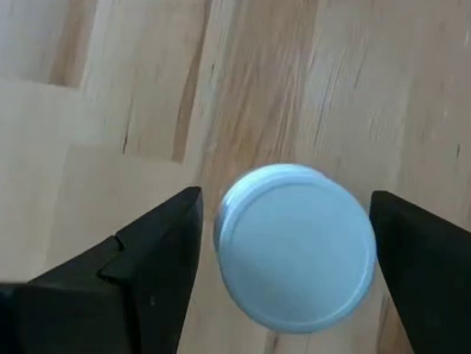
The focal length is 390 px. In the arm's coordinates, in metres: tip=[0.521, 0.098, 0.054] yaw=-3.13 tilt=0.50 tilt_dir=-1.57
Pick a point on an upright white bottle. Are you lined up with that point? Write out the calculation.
Upright white bottle: pixel (298, 246)
Spot straight below the gripper: (293, 211)
Offset right in the picture ≈ -0.001 m
Offset up in the picture ≈ -0.007 m
Picture right, in the arm's axes = (cos(yaw), sin(yaw)) = (cos(-3.13), sin(-3.13)) = (-1.000, -0.012)
Picture up, in the arm's axes = (-sin(yaw), cos(yaw)) = (0.012, -1.000)
Move = offset right × picture right + offset up × picture up = -0.001 × (-1.000, -0.012) + (-0.007) × (0.012, -1.000) = (0.001, 0.007) m
New position = tip + move = (0.521, 0.098) + (0.001, 0.007) = (0.522, 0.105) m
Distance to move = √(0.001² + 0.007²) = 0.007 m
Lined up (within 0.02 m)? 0.007 < 0.02, so yes
